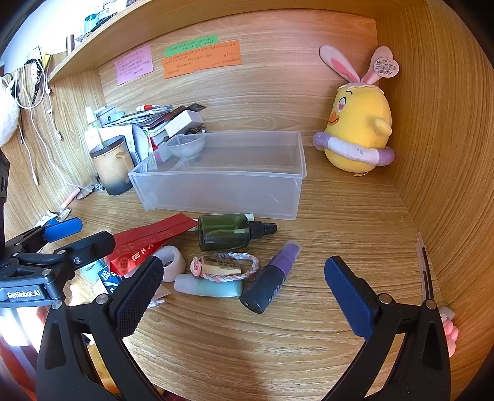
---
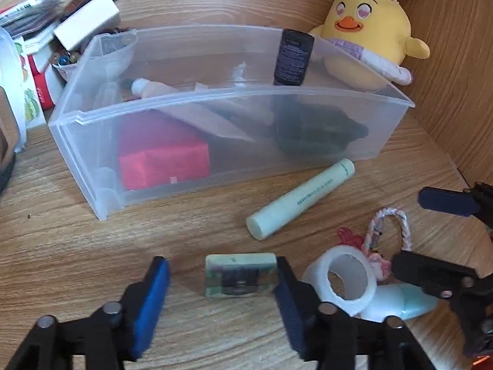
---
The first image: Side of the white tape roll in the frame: left.
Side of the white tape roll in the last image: right.
